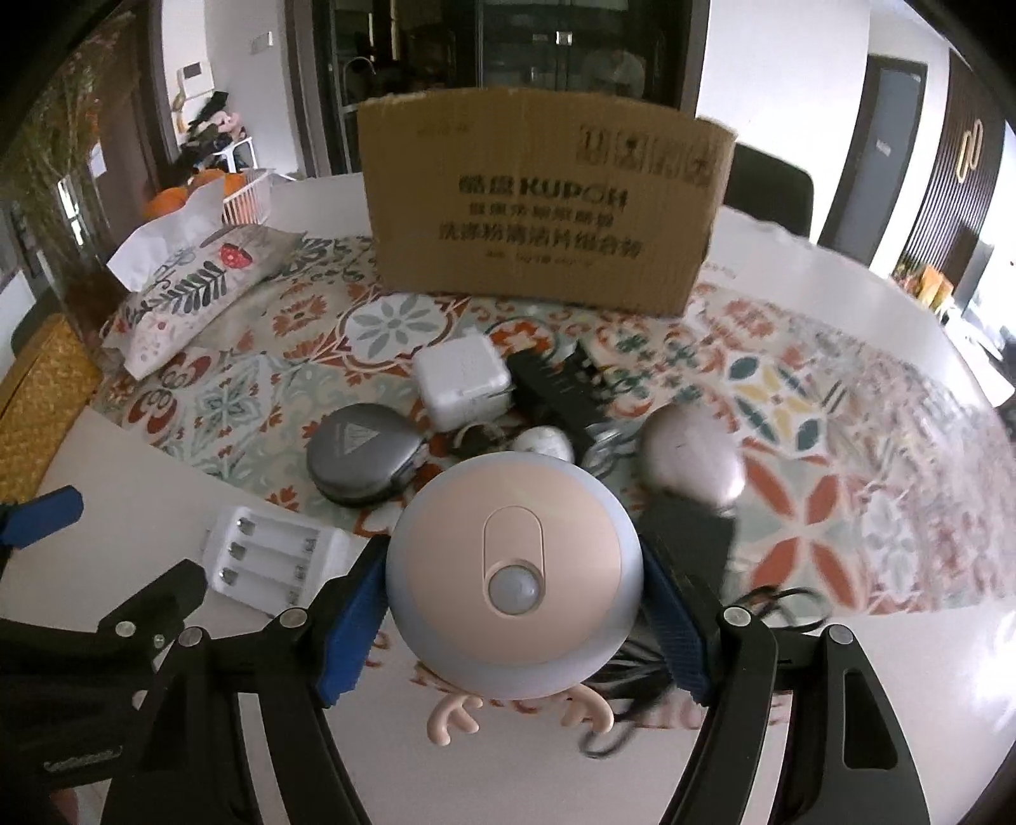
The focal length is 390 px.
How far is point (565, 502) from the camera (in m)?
0.10
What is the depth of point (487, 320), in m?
0.27
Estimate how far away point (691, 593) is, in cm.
7.8
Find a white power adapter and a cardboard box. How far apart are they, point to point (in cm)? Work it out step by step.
White power adapter: pixel (463, 379), depth ≈ 19.0 cm
Cardboard box: pixel (555, 196), depth ≈ 20.8 cm
Gap in the image plane ≈ 13.1 cm
Depth gap = 20.8 − 19.0 = 1.8 cm
Straight-line distance = √(gap in the image plane² + depth gap²) = √(13.1² + 1.8²) = 13.2 cm
